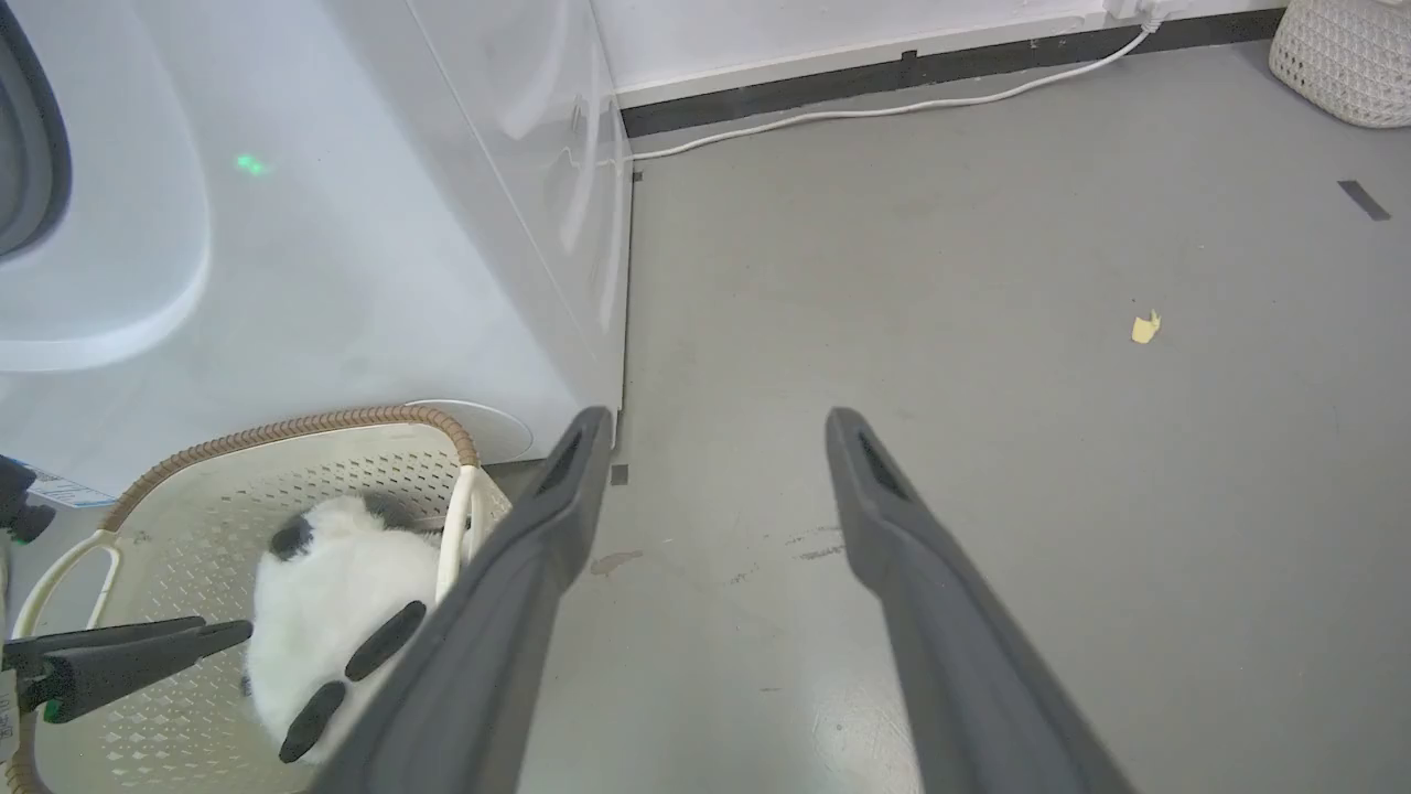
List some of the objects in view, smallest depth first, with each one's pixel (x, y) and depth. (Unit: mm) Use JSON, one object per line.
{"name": "white washing machine", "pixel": [217, 218], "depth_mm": 255}
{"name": "black and white plush", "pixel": [341, 589], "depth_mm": 342}
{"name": "white laundry basket", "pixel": [189, 537], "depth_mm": 414}

